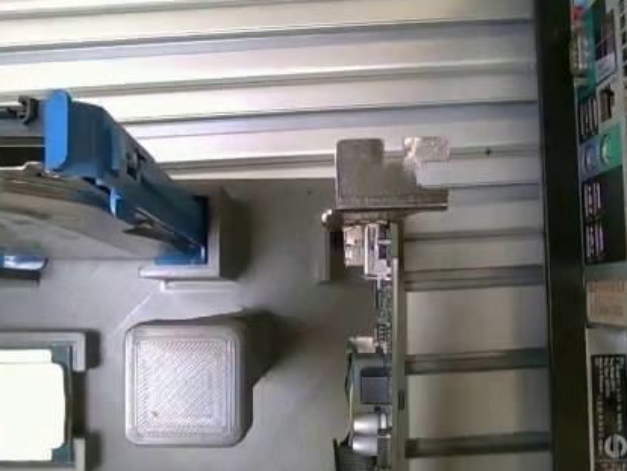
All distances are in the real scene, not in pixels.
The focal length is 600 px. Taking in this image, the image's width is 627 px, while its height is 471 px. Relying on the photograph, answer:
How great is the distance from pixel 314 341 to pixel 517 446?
4.21 inches

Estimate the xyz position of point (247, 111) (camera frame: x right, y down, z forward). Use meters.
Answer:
(-0.032, -0.059, 0.293)

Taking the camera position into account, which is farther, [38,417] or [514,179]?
[514,179]

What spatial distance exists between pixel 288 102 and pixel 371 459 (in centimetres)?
19.3

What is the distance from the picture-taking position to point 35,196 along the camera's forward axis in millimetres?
139

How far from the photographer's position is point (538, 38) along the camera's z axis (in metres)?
0.275

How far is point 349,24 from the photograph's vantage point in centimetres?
29.6

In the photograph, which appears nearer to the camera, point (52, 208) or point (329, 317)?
point (52, 208)

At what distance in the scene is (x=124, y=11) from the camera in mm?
300

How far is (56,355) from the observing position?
0.857 feet

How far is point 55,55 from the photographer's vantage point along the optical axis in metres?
0.299

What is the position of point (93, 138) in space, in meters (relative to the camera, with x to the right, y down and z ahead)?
(-0.047, -0.020, 0.128)

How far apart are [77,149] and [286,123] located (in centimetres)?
17.5

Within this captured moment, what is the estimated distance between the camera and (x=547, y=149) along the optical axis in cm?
26.8

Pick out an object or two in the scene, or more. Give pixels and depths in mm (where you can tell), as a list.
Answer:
- gpu (379, 358)
- square silver chip (17, 411): 255 mm

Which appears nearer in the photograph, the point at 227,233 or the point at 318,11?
the point at 227,233

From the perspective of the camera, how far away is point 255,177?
28.8cm

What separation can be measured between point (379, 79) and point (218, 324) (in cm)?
19.0
